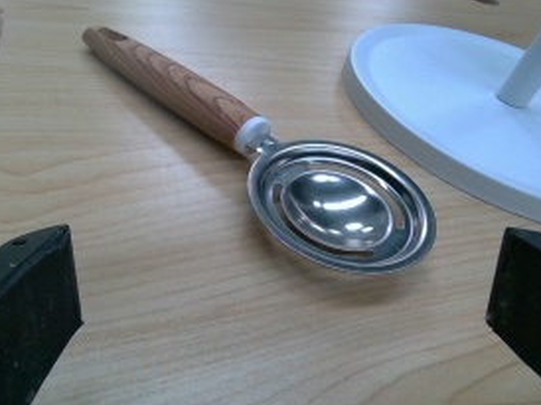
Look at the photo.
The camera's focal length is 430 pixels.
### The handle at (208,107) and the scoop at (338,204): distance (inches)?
2.7 in.

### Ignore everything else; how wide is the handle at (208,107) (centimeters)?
2.0 cm.

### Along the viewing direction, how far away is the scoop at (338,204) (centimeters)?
16.5 cm.

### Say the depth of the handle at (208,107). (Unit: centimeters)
18.4 cm.

